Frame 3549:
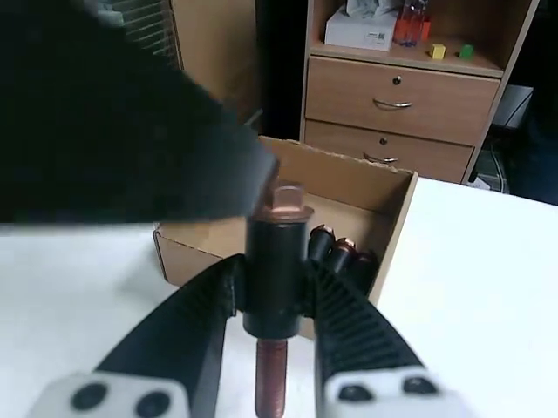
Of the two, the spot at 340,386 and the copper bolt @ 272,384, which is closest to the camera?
The spot at 340,386.
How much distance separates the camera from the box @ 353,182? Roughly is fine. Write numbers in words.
Three hundred sixty-seven millimetres.
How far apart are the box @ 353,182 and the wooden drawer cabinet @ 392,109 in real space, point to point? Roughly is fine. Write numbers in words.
Nine hundred fifty-two millimetres.
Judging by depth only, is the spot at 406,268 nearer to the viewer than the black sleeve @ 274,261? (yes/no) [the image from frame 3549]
No.
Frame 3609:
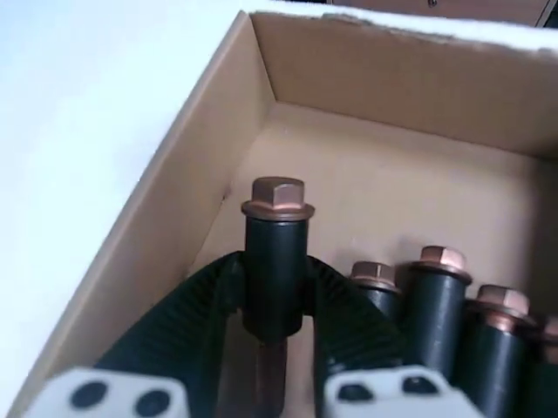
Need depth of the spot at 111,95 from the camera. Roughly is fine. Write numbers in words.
Two hundred forty-five millimetres.
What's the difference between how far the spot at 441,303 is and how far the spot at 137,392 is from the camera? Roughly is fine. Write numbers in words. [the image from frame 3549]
Two hundred twelve millimetres.
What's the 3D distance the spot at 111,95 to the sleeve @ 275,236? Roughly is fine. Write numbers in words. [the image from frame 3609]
One hundred eighty-one millimetres.
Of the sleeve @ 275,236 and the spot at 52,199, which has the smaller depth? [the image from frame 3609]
The sleeve @ 275,236.
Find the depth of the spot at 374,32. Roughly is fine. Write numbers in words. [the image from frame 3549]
One thousand two hundred sixty-four millimetres.
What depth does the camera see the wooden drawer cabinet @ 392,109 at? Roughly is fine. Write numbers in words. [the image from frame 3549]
One thousand two hundred thirty-four millimetres.
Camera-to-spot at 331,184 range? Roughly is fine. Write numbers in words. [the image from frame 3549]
Three hundred seventy-eight millimetres.
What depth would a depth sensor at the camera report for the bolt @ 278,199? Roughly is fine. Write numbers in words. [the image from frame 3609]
One hundred twenty-one millimetres.
